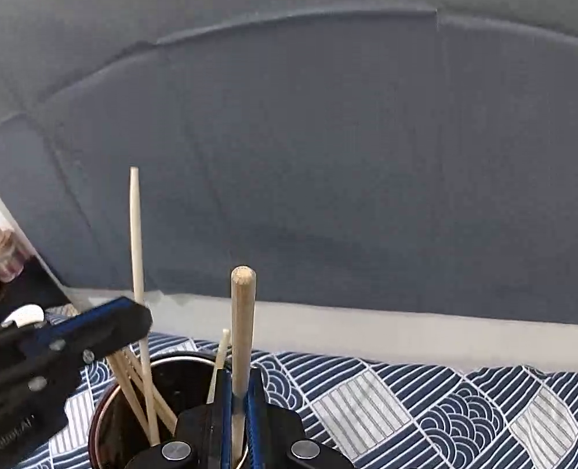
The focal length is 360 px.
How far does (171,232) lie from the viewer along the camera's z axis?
387 millimetres

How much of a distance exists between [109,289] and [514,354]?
57.0cm

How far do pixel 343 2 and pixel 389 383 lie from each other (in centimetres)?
33.6

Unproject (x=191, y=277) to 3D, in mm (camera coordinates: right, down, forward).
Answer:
(-122, 53, 433)

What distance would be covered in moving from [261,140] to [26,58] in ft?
0.848

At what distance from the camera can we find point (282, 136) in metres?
0.282

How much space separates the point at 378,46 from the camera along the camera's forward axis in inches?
8.58

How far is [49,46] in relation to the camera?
249 mm

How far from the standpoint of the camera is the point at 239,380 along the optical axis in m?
0.101

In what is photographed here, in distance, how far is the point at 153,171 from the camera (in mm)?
332

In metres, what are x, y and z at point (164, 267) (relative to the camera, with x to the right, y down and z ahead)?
(-0.157, 0.040, 0.431)

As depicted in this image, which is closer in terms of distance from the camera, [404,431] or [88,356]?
[88,356]

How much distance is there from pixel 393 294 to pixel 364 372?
0.288 feet

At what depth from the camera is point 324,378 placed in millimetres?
346

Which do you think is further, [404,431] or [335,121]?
[404,431]

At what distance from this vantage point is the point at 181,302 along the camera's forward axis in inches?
18.69

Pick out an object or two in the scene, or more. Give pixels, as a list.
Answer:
- thicker round wooden chopstick [242,325]

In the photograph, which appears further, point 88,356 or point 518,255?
point 518,255
